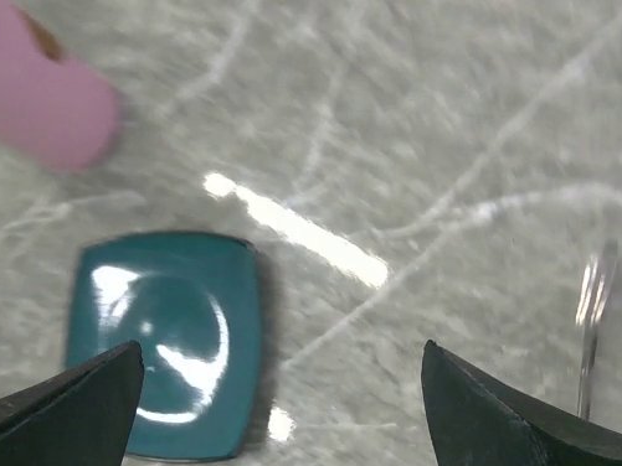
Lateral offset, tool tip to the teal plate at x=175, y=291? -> Left 10 centimetres
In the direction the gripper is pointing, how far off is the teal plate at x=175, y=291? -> 18 centimetres
